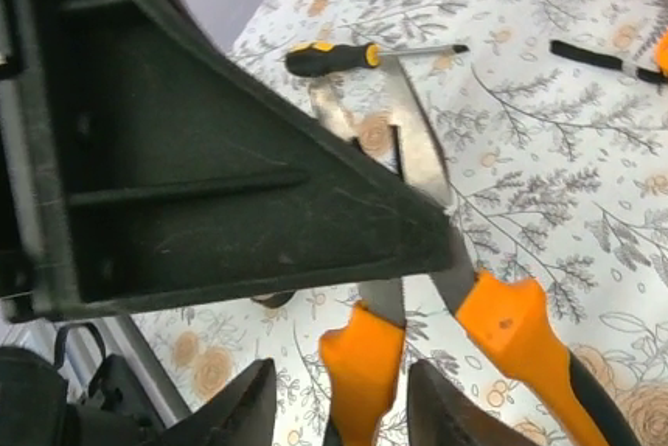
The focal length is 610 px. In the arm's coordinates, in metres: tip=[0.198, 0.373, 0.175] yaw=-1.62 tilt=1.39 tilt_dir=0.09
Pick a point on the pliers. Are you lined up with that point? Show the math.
Pliers: at (504, 316)
Going straight down, the gripper lands at: (339, 375)
Error right in the image ≈ 0.042 m
Error up in the image ≈ 0.006 m
Image right, in the arm's axes = (cos(yaw), sin(yaw)) = (cos(-1.62), sin(-1.62)) = (-0.049, -0.999)
Image up, in the arm's axes = (-sin(yaw), cos(yaw)) = (0.999, -0.049)
Move = error right × image right + error up × image up = 0.042 × (-0.049, -0.999) + 0.006 × (0.999, -0.049) = (0.004, -0.042) m
Target = tip + move = (0.198, 0.373) + (0.004, -0.042) = (0.202, 0.331) m
Length of the move = √(0.004² + (-0.042)²) = 0.042 m
Lined up (within 0.02 m)? 0.042 ≥ 0.02, so no
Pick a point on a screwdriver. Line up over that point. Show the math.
Screwdriver: at (311, 59)
Going straight down, the gripper lands at: (339, 375)
Error right in the image ≈ -0.132 m
Error up in the image ≈ 0.316 m
Image right, in the arm's axes = (cos(yaw), sin(yaw)) = (cos(-1.62), sin(-1.62)) = (-0.049, -0.999)
Image up, in the arm's axes = (-sin(yaw), cos(yaw)) = (0.999, -0.049)
Move = error right × image right + error up × image up = -0.132 × (-0.049, -0.999) + 0.316 × (0.999, -0.049) = (0.322, 0.116) m
Target = tip + move = (0.198, 0.373) + (0.322, 0.116) = (0.520, 0.489) m
Length of the move = √(0.322² + 0.116²) = 0.342 m
Already lined up (within 0.02 m)? 0.342 ≥ 0.02, so no
